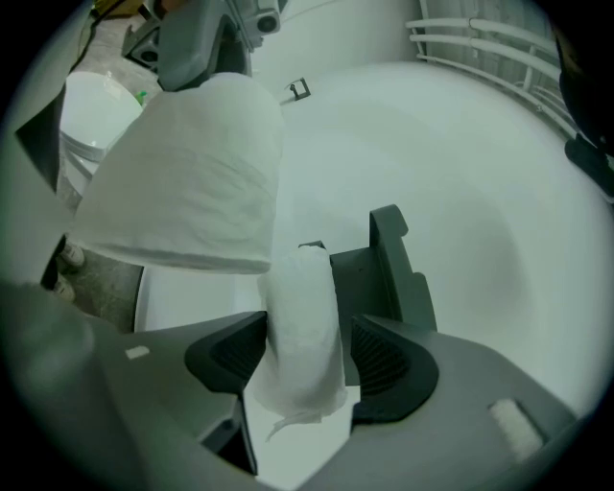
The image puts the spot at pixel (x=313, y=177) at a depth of 11.0 in.
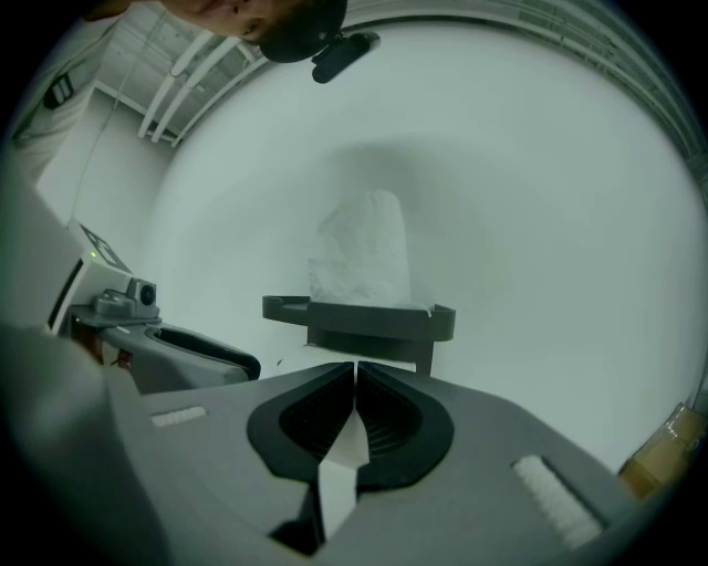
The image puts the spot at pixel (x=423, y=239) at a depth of 7.6 in.
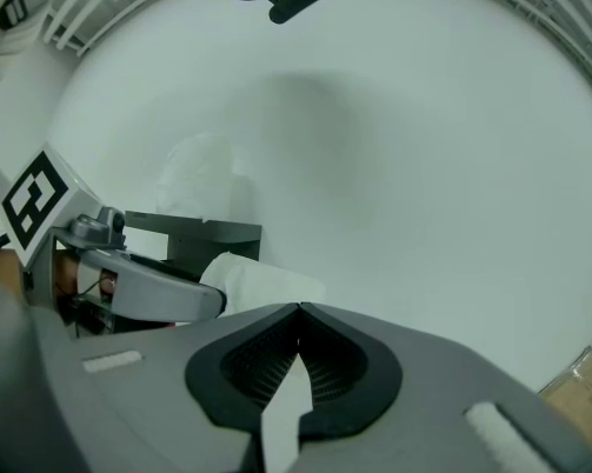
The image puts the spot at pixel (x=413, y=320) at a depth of 8.5 in.
